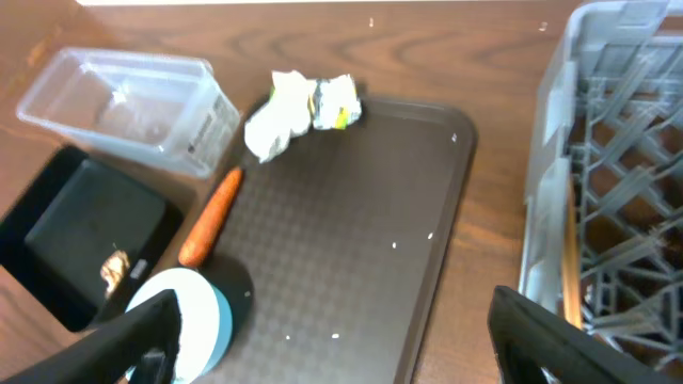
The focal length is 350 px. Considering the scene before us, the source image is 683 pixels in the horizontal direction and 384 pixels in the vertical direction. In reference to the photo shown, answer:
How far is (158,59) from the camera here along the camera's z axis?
0.472m

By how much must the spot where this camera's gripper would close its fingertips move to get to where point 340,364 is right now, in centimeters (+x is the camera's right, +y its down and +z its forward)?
(0.3, 13.5, 24.2)

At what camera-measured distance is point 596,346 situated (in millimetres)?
65

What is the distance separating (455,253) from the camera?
0.351 meters

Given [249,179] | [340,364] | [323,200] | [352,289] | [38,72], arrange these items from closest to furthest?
[340,364]
[352,289]
[323,200]
[249,179]
[38,72]

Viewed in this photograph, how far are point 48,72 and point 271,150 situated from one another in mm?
399

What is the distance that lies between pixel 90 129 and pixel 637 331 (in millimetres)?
756

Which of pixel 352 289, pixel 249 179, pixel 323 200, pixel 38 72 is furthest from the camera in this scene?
pixel 38 72

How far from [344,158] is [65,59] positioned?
0.483 m

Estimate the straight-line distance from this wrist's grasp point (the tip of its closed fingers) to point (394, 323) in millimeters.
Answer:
267

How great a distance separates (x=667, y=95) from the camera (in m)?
0.336

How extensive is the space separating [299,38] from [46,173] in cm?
44.2

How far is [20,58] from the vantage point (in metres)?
0.743

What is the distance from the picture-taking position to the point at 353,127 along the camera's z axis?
1.457 feet

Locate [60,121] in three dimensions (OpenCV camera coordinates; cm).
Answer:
(-44.7, -11.1, 55.2)

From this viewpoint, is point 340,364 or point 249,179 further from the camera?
point 249,179

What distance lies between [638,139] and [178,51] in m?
0.677

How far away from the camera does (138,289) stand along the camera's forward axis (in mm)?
431

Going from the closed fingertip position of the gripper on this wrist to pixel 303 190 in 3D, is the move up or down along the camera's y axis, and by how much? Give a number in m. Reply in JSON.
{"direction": "up", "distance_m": 0.035}

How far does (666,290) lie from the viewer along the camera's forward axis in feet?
0.906

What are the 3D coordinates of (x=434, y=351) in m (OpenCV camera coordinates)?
(0.090, 0.151, 0.322)

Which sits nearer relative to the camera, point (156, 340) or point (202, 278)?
point (156, 340)

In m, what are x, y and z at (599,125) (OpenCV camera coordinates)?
(0.268, -0.067, 0.353)

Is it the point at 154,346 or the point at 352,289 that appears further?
the point at 352,289

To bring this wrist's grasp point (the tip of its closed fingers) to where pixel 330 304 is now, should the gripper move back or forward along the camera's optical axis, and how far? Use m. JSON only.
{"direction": "forward", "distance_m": 0.268}

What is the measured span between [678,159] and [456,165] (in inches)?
7.47

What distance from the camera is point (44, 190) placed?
53.1 cm
